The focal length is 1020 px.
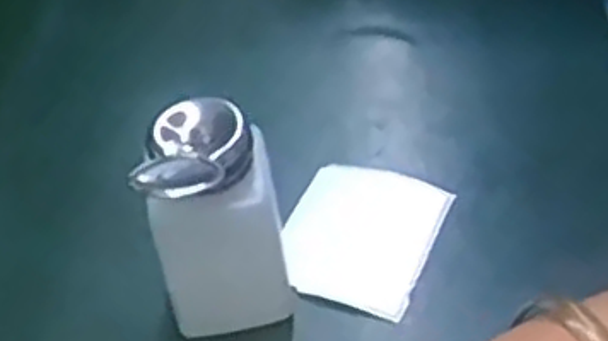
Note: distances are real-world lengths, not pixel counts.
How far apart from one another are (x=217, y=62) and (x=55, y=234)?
0.154 m

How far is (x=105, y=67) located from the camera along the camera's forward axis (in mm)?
612

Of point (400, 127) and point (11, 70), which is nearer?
point (400, 127)

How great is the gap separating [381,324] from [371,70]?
7.41 inches

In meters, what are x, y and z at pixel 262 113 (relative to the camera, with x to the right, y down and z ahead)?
(-0.023, -0.032, 0.567)

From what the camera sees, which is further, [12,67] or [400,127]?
[12,67]

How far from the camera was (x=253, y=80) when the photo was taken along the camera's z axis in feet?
1.934

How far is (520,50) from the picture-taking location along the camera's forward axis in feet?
1.944

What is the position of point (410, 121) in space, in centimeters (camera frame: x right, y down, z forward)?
(5.9, -2.7, 55.8)

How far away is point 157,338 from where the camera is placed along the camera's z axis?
45.8 cm

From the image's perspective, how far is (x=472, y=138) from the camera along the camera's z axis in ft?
1.801

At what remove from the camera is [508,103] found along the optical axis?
572 millimetres

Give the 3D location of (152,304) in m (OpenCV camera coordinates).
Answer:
(-0.069, 0.061, 0.469)

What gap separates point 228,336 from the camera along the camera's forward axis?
0.455 m

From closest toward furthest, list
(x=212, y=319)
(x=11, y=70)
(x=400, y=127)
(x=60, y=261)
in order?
(x=212, y=319) → (x=60, y=261) → (x=400, y=127) → (x=11, y=70)

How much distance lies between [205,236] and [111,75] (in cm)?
22.1

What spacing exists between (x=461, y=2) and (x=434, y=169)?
13.6cm

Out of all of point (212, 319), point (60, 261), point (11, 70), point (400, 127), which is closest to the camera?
point (212, 319)

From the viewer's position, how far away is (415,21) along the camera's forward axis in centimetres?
61.4

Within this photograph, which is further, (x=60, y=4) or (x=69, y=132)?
(x=60, y=4)

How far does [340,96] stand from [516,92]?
0.331 ft

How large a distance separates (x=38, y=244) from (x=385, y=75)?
0.215 metres

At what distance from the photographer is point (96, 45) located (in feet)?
2.076
